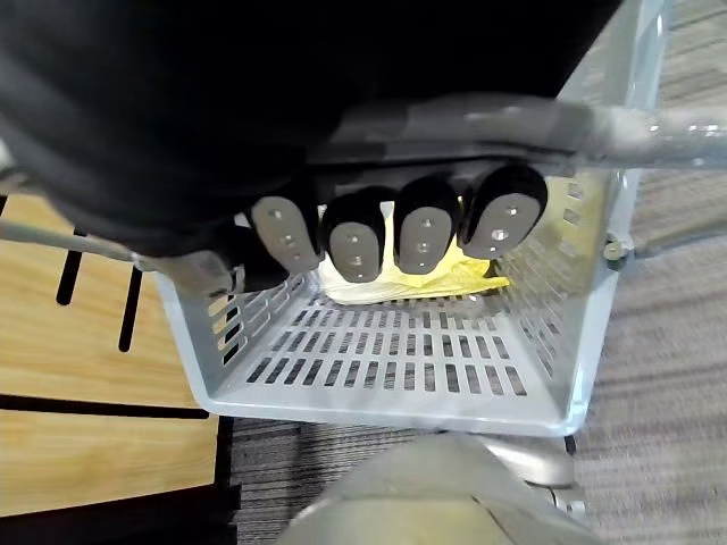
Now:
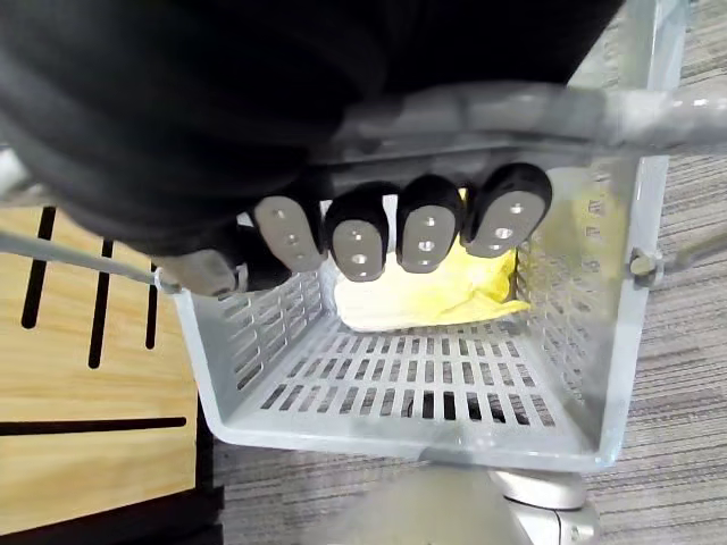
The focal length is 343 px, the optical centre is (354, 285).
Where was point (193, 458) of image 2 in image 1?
[214, 453]
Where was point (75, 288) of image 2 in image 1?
[112, 274]
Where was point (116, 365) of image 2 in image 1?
[145, 350]
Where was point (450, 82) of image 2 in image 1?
on the gripper
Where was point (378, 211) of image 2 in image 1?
on the gripper
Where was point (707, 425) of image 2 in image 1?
out of view
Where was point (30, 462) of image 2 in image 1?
[55, 441]
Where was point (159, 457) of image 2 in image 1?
[181, 448]
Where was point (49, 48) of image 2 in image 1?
on the gripper
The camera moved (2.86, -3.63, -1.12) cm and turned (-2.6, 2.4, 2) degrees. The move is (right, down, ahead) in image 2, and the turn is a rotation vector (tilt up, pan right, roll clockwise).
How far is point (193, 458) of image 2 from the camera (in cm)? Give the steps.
Same point in image 1: (214, 453)
Lens distortion: small
Without the rotation = (214, 453) rotated by (2.6, -2.4, -2) degrees = (206, 442)
Disparity in y = 442 - 458 = -16 px
Pixels from centre = 442 - 285 = 157 px
Depth = (focal length * move down - pixels from centre * move ahead) / disparity = (343 * (-3.63) - 157 * (-1.12)) / (-16) = (-1245.09 - (-175.84)) / (-16) = -1069.25 / (-16) = 66.8 cm
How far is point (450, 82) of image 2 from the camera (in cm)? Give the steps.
Same point in image 1: it moves with the camera, so can't triangulate
Depth ~ 6.2 cm
